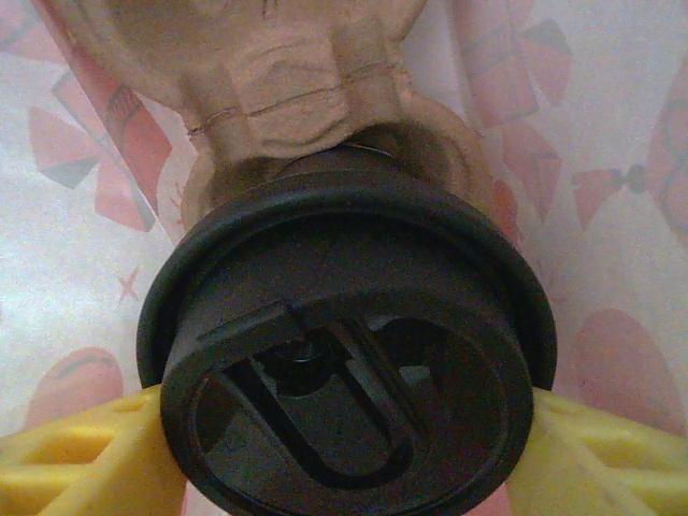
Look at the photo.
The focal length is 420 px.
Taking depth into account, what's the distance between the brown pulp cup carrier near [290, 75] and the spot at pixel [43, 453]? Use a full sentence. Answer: From the brown pulp cup carrier near [290, 75] to the spot at pixel [43, 453] it is 10.7 centimetres.
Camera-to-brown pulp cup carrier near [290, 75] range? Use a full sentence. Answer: From where the picture was taken, the brown pulp cup carrier near [290, 75] is about 12.3 centimetres away.
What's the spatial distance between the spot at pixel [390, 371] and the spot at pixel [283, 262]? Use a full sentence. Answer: The spot at pixel [390, 371] and the spot at pixel [283, 262] sit about 2.7 centimetres from each other.
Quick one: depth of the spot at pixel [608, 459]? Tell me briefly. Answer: The spot at pixel [608, 459] sits 7.1 centimetres from the camera.
